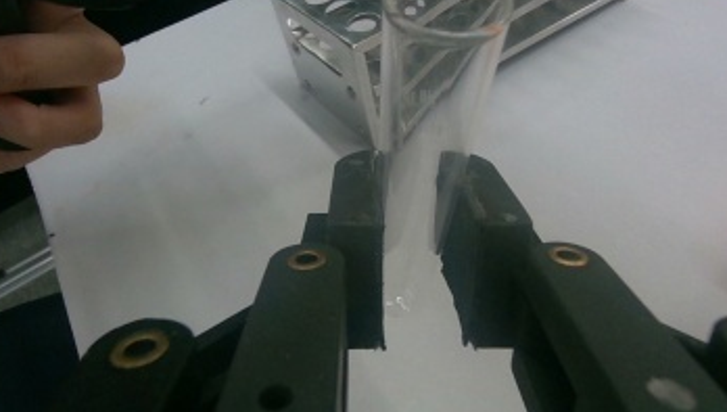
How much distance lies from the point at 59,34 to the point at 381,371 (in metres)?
0.19

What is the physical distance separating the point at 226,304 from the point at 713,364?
0.21m

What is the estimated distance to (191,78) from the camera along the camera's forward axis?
37.9cm

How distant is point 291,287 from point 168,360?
1.8 centimetres

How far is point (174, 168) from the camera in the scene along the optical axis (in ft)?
1.00

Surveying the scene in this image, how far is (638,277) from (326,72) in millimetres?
202

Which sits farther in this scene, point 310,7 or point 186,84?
point 186,84

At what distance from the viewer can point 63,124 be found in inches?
7.39

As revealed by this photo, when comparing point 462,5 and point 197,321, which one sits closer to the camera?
point 462,5

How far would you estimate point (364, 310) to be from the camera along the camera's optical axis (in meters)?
0.08

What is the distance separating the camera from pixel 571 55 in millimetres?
308

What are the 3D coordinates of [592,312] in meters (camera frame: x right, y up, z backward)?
(0.031, -0.014, -0.061)

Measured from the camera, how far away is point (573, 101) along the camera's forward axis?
278 mm

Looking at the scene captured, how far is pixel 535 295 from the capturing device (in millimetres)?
71

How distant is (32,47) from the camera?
0.549ft

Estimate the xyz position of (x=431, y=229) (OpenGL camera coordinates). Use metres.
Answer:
(0.013, -0.004, -0.088)

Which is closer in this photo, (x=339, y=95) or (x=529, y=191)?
(x=529, y=191)

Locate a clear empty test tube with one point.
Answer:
(435, 122)
